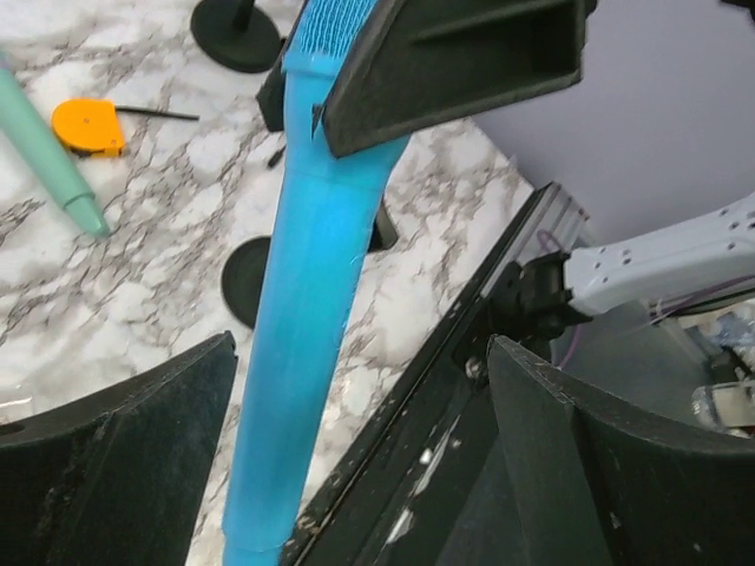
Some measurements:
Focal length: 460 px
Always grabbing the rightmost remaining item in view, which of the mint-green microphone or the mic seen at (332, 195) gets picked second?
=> the mint-green microphone
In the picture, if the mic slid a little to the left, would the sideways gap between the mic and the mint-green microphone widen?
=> no
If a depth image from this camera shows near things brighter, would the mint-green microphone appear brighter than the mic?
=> no
